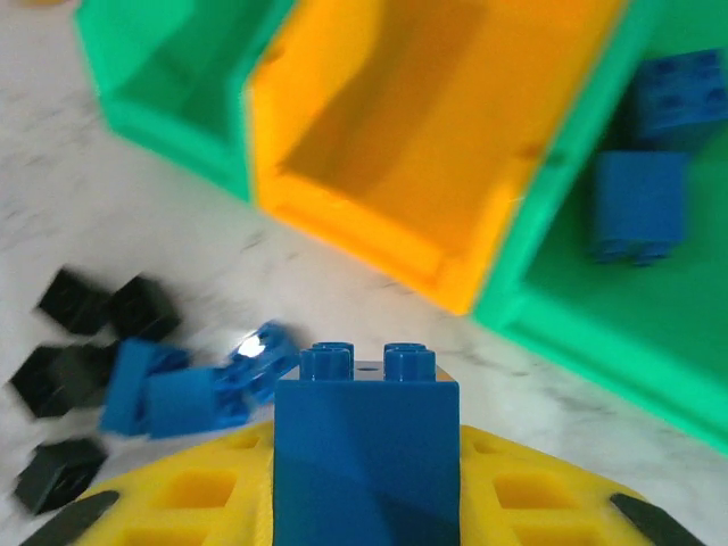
Operator: Please tell me the depth of the point at column 639, row 75 as seen from the camera.
Robot: 18.5 centimeters
Operator: Please tell me the depth of the point at column 601, row 164 as seen from the camera.
Robot: 18.9 centimeters
Operator: Please tell me the depth of the point at column 647, row 207 as seen from the camera.
Robot: 17.9 centimeters
